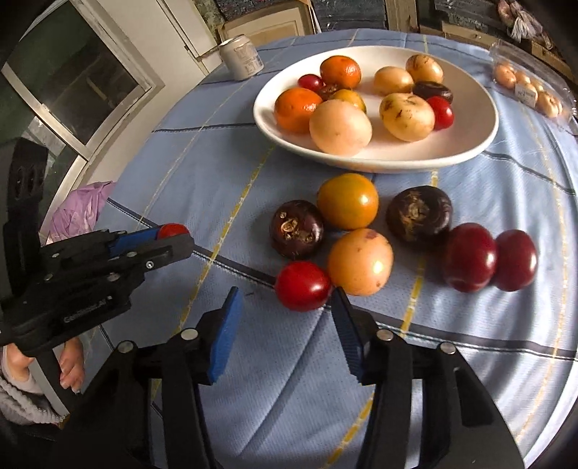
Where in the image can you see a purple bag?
(85, 211)

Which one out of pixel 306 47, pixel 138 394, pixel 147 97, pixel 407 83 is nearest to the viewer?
pixel 138 394

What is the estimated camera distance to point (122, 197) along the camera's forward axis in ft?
0.97

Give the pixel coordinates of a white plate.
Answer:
(470,141)

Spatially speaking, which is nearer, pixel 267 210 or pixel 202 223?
pixel 267 210

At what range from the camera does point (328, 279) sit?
0.13 m

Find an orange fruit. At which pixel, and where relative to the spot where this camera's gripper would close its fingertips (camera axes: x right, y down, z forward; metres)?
(348, 201), offset (0.035, -0.058, -0.004)

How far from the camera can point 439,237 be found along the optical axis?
11.0 centimetres

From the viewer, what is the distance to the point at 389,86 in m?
0.17

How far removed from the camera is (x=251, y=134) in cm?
24.0

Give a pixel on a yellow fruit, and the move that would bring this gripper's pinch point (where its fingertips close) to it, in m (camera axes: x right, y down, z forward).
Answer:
(360, 262), offset (0.039, -0.023, -0.016)

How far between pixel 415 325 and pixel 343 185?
0.10 meters

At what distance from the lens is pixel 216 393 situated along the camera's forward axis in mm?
130

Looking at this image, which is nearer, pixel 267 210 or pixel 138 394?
pixel 138 394

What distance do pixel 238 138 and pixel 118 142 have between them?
1.09 meters

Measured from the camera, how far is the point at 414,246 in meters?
0.12

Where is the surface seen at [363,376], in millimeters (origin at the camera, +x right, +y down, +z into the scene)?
(28, 50, 65)

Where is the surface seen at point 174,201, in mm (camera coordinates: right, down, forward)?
(-133, -43, 239)

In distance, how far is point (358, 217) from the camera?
12.6cm

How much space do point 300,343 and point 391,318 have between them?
60 millimetres

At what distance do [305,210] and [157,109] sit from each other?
132.8 cm
